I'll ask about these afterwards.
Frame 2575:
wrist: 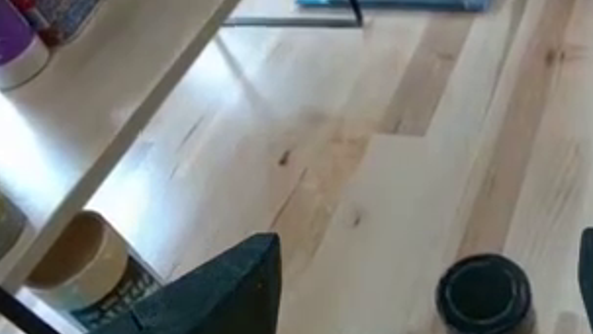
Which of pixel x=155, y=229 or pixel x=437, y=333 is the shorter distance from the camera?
pixel x=437, y=333
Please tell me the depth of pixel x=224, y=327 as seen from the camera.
0.083 meters
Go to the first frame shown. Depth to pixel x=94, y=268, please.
0.391 meters
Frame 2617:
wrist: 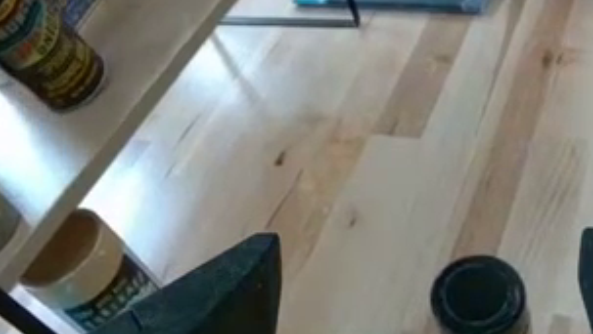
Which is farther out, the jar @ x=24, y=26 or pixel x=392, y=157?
pixel x=392, y=157
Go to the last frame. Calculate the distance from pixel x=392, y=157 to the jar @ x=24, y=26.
0.274 meters
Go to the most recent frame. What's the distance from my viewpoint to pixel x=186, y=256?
0.512 meters
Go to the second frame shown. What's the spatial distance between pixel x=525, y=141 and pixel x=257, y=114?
0.249 meters
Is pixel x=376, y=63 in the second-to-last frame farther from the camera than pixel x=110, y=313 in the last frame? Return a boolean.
true
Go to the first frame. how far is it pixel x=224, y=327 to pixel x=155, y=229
0.477 meters
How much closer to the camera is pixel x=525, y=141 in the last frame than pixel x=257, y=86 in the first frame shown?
0.162 meters
